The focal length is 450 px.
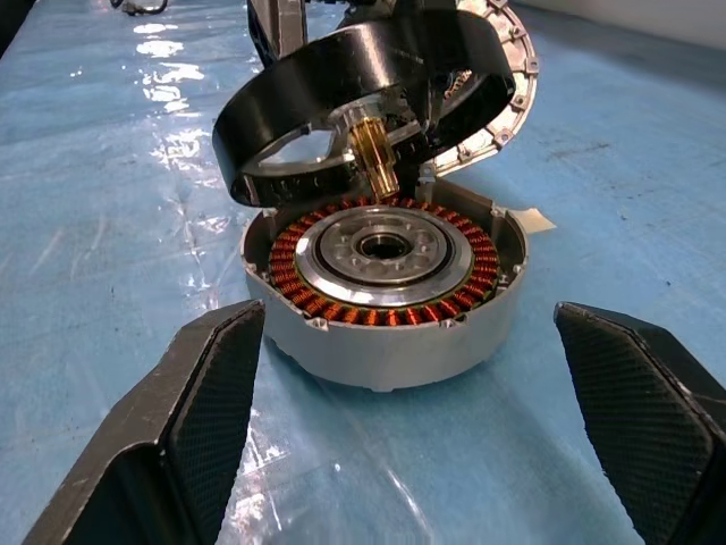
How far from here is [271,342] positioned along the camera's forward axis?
162 millimetres

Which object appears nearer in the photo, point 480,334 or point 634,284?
point 480,334

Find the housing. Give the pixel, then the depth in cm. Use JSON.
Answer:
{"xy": [386, 288], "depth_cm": 13.6}

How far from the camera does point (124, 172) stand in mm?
265

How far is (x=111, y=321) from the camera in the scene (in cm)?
17.4

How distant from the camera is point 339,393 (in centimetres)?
14.7

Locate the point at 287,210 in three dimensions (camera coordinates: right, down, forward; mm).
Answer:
(-28, -26, 172)

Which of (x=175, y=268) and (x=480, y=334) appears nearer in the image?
(x=480, y=334)

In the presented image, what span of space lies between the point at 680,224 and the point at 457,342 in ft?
0.583

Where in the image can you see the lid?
(521, 84)

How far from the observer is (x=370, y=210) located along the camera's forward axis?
0.173 m

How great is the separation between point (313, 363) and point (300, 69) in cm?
7.9

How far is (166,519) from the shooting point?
2.43 inches

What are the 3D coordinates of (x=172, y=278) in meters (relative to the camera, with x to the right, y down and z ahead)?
(-0.082, 0.001, 0.193)

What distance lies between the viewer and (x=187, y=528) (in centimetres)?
6.4

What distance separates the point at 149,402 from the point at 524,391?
12.0 centimetres

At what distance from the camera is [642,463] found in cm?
7.1

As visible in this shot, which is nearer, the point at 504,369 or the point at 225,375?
the point at 225,375

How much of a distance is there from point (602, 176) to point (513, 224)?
14.7 centimetres
